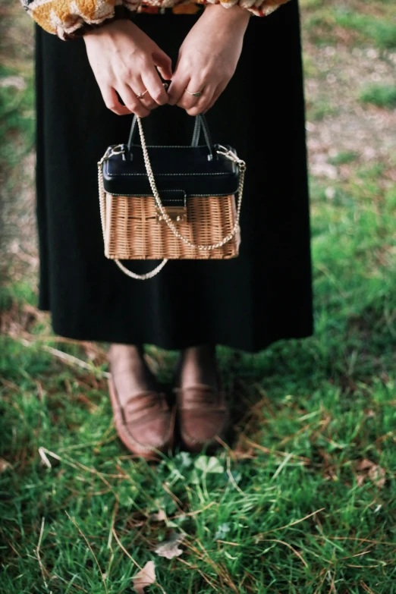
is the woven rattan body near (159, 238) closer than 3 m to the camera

yes

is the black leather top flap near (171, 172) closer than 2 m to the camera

yes

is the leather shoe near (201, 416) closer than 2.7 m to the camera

yes

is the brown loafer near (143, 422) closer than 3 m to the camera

yes

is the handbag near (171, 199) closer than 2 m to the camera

yes

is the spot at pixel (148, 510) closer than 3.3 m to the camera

yes

